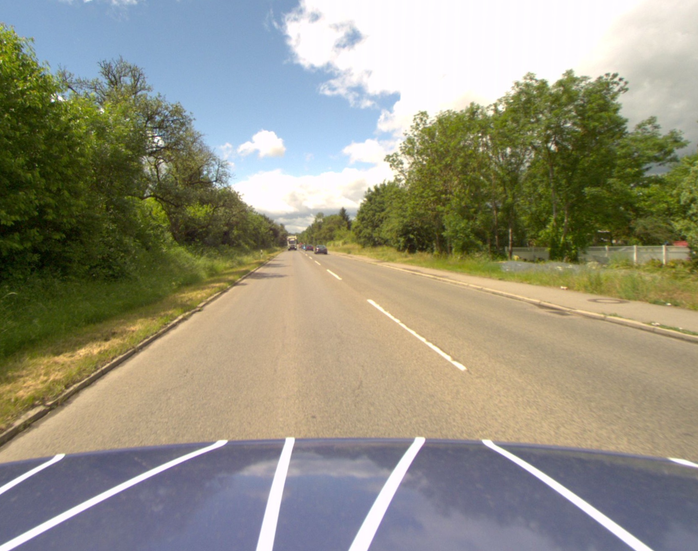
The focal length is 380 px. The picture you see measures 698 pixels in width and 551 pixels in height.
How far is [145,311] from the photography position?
9865 mm

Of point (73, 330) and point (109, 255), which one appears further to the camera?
point (109, 255)

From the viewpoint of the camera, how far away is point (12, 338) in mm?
6011

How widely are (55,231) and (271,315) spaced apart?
675 centimetres

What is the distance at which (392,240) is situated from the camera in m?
44.7

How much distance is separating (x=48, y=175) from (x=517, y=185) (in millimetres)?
36441

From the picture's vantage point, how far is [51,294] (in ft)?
29.8

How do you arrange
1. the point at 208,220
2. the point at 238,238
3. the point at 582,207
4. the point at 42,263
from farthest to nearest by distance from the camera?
the point at 238,238 > the point at 582,207 > the point at 208,220 > the point at 42,263

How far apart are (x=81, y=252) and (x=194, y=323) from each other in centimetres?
582

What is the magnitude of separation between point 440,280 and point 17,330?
15024mm

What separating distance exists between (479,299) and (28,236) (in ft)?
41.3

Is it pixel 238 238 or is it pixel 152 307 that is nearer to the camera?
pixel 152 307

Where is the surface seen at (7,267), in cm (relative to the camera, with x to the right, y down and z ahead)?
(-840, -15, 827)

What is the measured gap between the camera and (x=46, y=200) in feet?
27.7

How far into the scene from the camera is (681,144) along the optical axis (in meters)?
23.5

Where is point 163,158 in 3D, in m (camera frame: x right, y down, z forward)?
(-11.86, -7.44, 22.46)

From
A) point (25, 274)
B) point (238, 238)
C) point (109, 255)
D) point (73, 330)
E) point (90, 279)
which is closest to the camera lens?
point (73, 330)

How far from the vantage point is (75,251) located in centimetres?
1028

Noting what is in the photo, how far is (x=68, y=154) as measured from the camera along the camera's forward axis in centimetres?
886

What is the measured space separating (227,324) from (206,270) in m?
11.6

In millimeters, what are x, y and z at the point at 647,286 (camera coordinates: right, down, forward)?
(7352, 202, 11019)

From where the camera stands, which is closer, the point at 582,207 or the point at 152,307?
the point at 152,307

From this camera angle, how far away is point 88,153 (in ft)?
33.4
